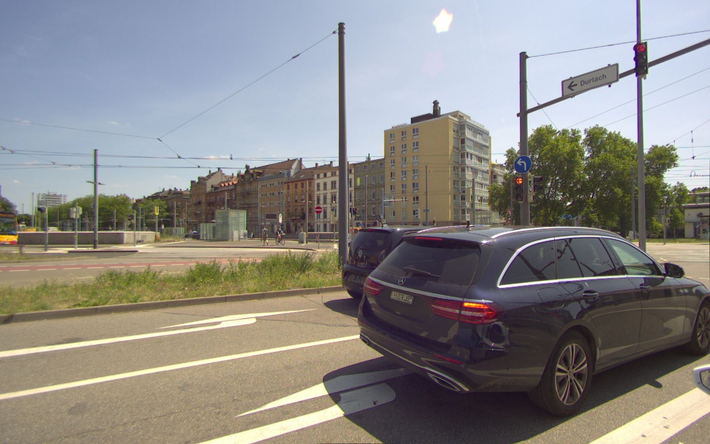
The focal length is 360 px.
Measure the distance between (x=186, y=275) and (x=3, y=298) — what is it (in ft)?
10.0

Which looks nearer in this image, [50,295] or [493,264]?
[493,264]

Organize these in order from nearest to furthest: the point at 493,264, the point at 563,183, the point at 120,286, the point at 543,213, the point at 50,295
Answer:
the point at 493,264, the point at 50,295, the point at 120,286, the point at 563,183, the point at 543,213

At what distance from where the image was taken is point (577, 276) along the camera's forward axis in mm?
3266

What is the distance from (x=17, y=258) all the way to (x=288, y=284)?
1469cm

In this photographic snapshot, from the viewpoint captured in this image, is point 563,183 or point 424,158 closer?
point 563,183

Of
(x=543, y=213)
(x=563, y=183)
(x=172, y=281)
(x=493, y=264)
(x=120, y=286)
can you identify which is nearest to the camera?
(x=493, y=264)

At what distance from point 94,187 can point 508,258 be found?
32149 mm

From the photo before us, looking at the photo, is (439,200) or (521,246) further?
(439,200)

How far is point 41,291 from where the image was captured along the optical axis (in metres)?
7.29

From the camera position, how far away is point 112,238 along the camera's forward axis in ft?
129

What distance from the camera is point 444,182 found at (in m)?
70.1

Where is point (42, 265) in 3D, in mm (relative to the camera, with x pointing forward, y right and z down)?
(13150, -11373, 1433)

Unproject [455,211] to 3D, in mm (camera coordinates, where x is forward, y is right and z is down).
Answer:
(72793, 19585, -2480)

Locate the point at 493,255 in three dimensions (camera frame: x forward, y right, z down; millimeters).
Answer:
(2953, 1098, 244)

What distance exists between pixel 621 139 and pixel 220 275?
8534cm

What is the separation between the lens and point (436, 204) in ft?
234

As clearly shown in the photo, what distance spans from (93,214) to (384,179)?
2333 inches

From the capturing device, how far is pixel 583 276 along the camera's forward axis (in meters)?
3.28

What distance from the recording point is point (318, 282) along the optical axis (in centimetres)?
814

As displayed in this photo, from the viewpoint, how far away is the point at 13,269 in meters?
12.0

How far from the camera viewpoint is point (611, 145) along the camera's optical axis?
215 feet

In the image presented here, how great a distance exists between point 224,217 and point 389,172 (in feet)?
131
